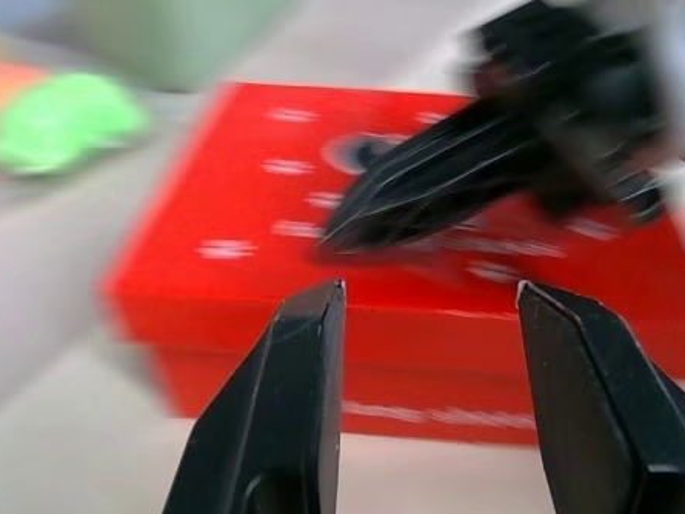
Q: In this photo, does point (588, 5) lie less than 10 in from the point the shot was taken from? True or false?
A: true
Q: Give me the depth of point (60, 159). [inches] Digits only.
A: 15.2
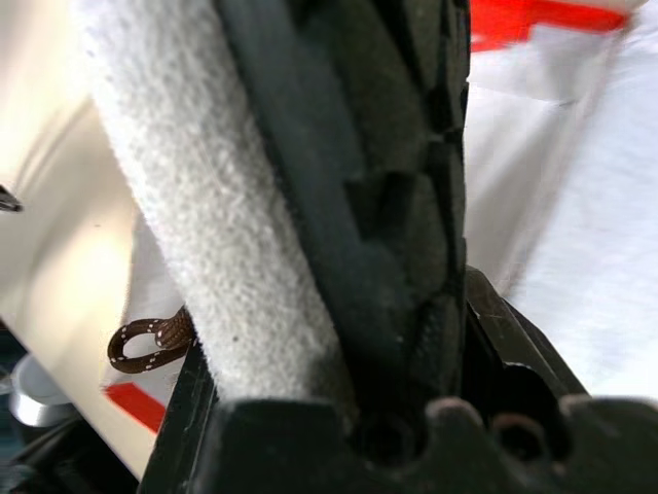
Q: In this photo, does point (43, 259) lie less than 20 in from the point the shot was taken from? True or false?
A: true
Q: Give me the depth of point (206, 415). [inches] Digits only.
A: 2.5
